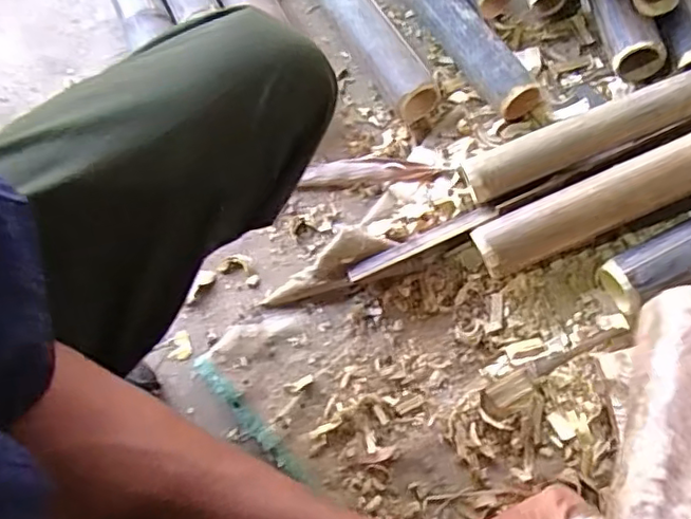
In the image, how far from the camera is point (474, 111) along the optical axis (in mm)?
675

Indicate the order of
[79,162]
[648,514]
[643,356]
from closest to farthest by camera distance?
1. [648,514]
2. [643,356]
3. [79,162]

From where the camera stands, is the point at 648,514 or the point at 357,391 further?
the point at 357,391

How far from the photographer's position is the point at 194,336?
650mm

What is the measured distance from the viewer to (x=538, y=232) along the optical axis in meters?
0.57

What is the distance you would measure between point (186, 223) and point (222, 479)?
16.8 centimetres

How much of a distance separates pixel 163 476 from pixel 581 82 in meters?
0.58

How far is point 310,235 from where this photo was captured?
26.20 inches

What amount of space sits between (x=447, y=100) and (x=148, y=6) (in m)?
0.35

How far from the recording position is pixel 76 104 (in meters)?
0.41

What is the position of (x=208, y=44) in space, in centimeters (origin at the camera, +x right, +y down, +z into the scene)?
(-8.9, -14.3, 41.9)

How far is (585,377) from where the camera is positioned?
563 mm

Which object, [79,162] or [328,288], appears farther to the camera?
[328,288]

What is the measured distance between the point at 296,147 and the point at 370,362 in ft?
0.82

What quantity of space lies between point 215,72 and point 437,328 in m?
0.33

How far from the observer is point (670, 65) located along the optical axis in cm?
60.3

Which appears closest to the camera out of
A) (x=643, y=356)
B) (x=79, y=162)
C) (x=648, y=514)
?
(x=648, y=514)

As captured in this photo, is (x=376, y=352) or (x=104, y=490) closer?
(x=104, y=490)

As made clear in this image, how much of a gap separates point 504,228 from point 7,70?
613 mm

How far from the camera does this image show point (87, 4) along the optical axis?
794 millimetres

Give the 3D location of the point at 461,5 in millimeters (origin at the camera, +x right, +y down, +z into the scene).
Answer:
(131, -287, 669)

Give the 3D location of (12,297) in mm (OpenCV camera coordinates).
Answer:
(-146, 15, 310)

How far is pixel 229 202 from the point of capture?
1.455ft
